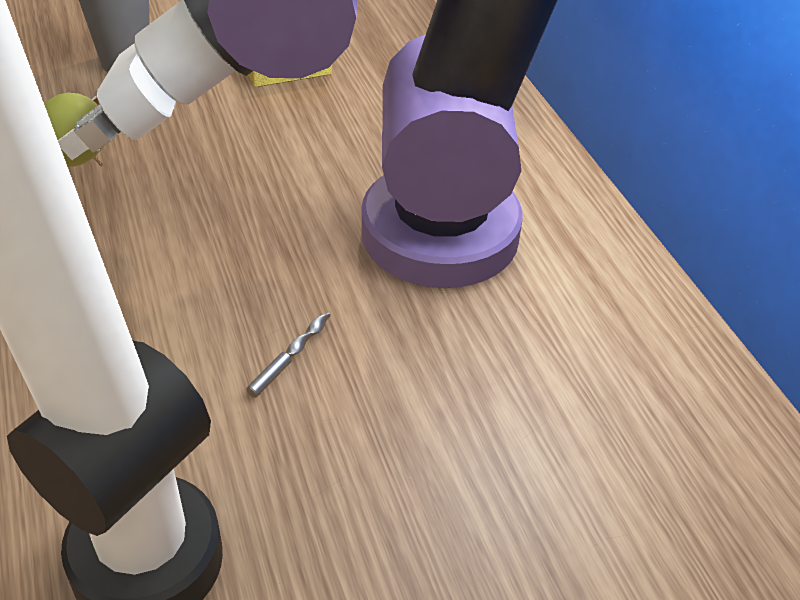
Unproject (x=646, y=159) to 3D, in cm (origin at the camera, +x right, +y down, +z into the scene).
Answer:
(26.9, -15.3, 106.9)

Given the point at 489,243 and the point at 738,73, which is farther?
the point at 738,73

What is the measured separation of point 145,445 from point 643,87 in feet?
2.384

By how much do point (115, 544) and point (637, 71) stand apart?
746mm

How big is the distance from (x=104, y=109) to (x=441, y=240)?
0.934ft

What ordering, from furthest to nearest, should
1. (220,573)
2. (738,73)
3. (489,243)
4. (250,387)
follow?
(738,73) → (489,243) → (250,387) → (220,573)

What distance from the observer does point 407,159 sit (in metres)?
0.743

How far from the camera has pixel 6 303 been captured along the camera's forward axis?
17.59 inches

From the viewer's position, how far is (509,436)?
716 mm

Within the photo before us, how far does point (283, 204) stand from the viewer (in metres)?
0.899

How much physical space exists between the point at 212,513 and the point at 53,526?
0.115 metres

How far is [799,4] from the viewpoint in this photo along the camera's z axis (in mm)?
796

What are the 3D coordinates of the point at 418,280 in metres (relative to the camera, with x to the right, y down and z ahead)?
(0.015, -0.016, 0.819)

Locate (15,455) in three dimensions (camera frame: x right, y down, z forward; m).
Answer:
(-0.208, 0.084, 0.529)

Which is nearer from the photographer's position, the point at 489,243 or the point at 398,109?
the point at 398,109

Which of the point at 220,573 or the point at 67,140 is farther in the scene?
the point at 67,140

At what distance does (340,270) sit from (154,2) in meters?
0.519

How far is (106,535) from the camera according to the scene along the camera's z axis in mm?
561

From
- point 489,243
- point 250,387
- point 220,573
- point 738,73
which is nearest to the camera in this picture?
point 220,573

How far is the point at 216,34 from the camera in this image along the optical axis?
718 millimetres

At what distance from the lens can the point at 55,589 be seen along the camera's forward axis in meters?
0.618

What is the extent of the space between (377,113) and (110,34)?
0.285 m

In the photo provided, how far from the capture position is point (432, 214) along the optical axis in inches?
30.73
